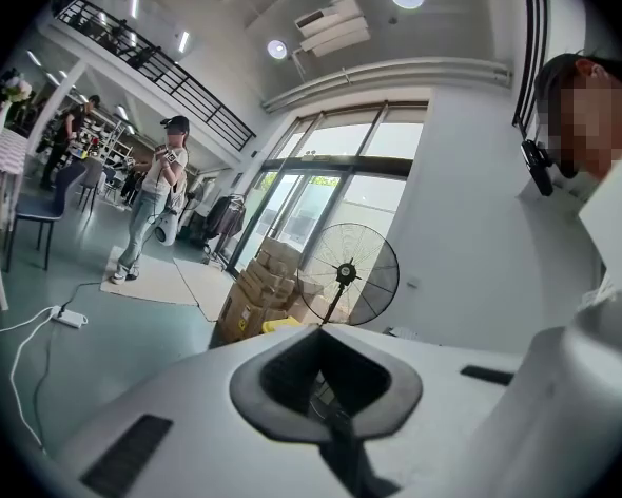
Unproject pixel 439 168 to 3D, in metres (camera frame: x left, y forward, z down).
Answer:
(-1.364, 1.300, -0.874)

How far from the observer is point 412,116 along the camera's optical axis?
2130 mm

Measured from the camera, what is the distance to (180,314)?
4.010 ft

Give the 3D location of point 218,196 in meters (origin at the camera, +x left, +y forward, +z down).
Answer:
(2.760, 4.287, -1.550)

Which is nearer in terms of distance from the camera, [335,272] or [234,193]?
[335,272]

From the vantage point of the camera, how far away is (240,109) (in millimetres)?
3968

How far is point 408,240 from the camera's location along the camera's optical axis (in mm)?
1296

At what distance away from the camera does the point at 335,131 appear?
10.145 ft

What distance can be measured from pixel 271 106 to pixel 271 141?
1.89 meters

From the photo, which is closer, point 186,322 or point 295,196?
point 186,322

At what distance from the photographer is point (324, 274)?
1.30 meters

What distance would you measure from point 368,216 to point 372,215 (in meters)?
0.06

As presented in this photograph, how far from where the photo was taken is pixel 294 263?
1435 millimetres

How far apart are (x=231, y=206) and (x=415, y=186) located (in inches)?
126.43

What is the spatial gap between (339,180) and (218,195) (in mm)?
3822

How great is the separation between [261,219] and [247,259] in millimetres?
855

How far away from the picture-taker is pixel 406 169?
1788 millimetres

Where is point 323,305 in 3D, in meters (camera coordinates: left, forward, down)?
(-0.101, 1.308, 0.482)

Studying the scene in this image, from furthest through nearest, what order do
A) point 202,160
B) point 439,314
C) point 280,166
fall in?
point 202,160 → point 280,166 → point 439,314

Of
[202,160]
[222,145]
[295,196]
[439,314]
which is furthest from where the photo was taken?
[202,160]

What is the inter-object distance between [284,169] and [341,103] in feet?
7.63

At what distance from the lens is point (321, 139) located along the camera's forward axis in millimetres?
3237

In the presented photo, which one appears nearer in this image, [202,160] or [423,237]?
[423,237]
